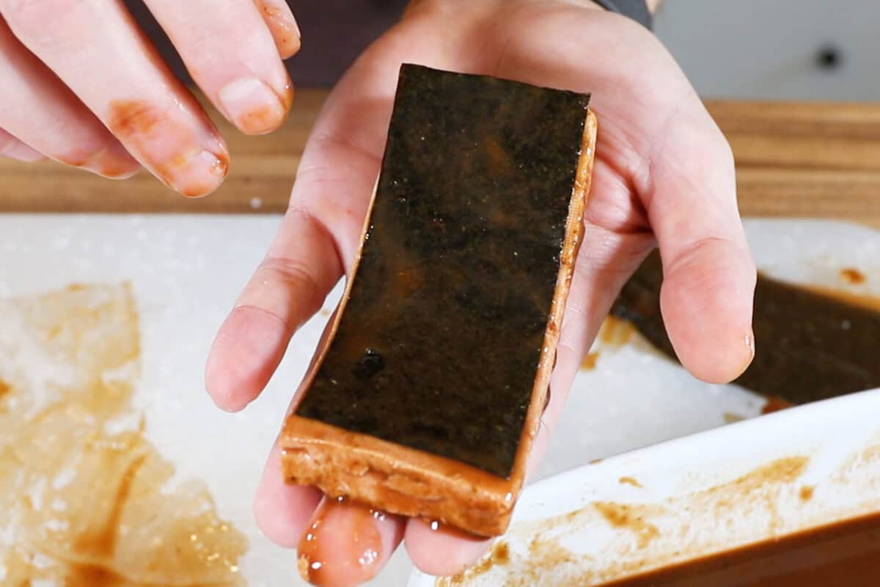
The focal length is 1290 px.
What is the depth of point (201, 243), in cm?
44.9
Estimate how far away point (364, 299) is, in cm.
32.0
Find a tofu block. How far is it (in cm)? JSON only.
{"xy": [449, 304], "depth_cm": 31.8}
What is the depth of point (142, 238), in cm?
44.8
